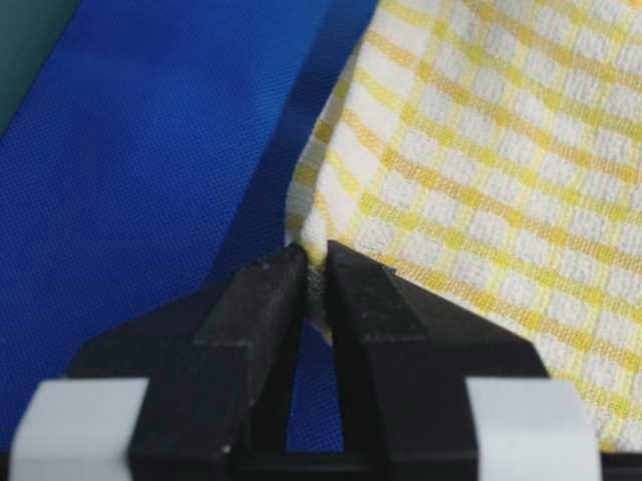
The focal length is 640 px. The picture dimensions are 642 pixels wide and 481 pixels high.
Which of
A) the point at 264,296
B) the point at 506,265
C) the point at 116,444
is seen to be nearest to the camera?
the point at 116,444

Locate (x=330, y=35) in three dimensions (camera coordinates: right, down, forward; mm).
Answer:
(7, -66, 209)

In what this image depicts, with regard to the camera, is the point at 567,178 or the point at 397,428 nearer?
the point at 397,428

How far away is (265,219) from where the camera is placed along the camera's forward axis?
0.625ft

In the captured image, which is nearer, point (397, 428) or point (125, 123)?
point (397, 428)

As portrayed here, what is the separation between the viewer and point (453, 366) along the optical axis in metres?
0.086

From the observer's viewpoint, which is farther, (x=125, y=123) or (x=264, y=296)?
(x=125, y=123)

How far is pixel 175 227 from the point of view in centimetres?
19.3

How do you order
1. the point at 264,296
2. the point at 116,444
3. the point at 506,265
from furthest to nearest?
the point at 506,265 > the point at 264,296 > the point at 116,444

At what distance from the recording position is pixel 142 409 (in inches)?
2.91

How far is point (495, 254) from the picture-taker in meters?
0.180

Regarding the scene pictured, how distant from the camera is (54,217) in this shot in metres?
0.198

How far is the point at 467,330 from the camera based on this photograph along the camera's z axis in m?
0.097

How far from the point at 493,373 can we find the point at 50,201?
0.160 metres

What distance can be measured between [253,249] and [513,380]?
11.7 cm

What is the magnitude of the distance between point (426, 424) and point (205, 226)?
0.129m

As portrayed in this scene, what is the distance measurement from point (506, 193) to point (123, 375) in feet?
0.443

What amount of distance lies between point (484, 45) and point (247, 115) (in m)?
0.076

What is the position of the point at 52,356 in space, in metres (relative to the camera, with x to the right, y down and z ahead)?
(-0.075, 0.035, 0.185)

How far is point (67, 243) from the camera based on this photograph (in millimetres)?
195

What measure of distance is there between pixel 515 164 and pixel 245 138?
82 millimetres

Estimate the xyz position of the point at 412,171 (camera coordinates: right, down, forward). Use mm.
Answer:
(30, -19, 188)

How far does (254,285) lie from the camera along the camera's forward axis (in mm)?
119
